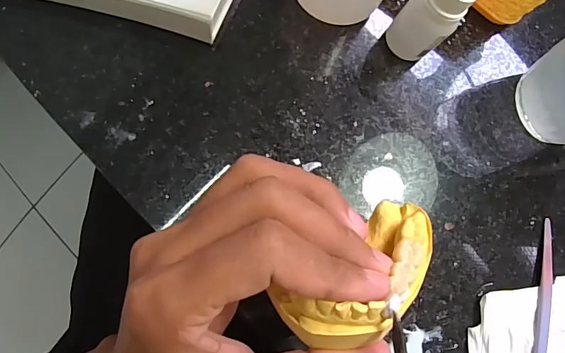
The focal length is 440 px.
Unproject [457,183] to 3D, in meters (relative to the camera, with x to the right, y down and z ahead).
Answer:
(0.091, 0.002, 0.216)

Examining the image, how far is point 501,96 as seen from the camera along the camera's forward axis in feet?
0.74

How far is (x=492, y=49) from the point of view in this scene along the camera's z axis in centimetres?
22.9

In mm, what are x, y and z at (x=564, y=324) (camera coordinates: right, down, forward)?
(173, 84, 214)

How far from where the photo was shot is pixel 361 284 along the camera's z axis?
0.13 metres

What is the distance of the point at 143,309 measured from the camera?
125mm

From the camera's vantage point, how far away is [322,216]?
14.1cm

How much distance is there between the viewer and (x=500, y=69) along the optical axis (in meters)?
0.23

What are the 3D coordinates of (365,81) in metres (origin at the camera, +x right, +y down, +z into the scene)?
(0.042, -0.049, 0.217)

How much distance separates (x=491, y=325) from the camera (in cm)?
20.4

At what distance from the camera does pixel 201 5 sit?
185mm

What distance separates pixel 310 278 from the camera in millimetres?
125
